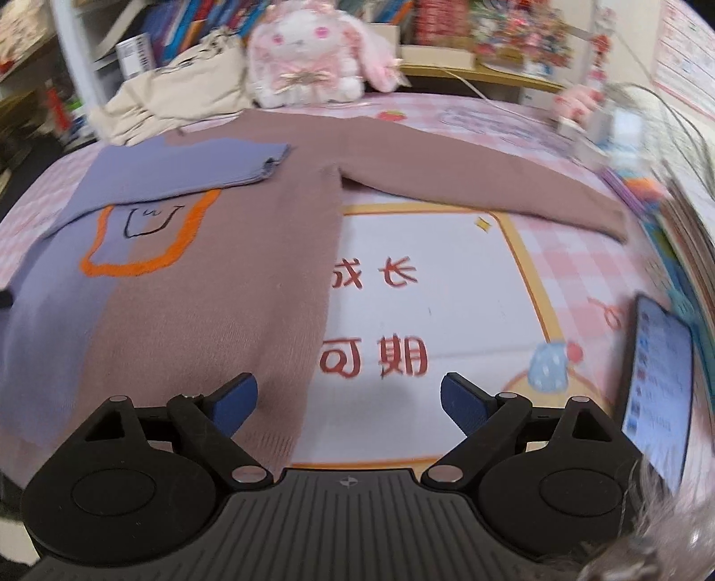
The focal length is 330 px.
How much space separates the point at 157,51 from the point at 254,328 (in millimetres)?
634

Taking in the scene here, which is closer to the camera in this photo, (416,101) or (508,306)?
(508,306)

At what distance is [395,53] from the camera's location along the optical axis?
0.416 m

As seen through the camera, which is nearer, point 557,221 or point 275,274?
point 275,274

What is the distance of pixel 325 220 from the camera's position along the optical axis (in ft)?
0.824

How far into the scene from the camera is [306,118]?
1.215 ft

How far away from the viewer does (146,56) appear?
16.44 inches

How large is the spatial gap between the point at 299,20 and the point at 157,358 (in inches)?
17.07

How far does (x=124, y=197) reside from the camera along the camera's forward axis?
0.982ft

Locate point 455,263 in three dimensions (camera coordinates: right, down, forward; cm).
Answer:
(7.8, -2.4, 22.8)

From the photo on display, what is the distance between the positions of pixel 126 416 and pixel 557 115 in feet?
1.878

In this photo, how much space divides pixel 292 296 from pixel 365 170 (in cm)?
15.3

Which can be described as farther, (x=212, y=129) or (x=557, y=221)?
(x=212, y=129)

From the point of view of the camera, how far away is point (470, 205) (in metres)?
0.264

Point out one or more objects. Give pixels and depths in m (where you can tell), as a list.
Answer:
- white-and-pink plush rabbit (309, 53): 0.361 m
- lit phone (657, 393)

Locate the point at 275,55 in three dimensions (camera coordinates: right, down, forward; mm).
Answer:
(-97, -338, 368)

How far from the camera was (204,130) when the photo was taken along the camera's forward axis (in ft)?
1.280

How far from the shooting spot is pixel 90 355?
189 mm
